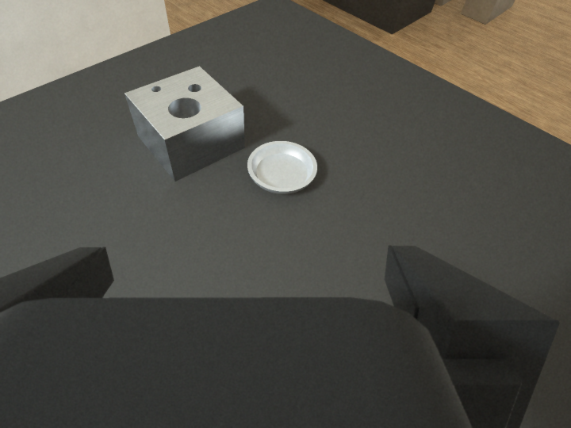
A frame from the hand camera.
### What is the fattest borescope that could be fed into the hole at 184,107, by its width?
3 centimeters.

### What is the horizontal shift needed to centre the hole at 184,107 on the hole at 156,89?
4 centimeters.

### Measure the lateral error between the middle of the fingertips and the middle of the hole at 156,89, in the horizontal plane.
25 centimeters.

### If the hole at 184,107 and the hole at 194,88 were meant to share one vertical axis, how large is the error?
3 centimeters.

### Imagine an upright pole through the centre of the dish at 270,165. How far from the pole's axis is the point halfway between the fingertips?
18 centimeters.

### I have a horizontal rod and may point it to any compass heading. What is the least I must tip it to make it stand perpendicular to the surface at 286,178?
90 deg.

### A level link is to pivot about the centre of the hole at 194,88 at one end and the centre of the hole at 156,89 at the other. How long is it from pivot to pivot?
3 centimeters.

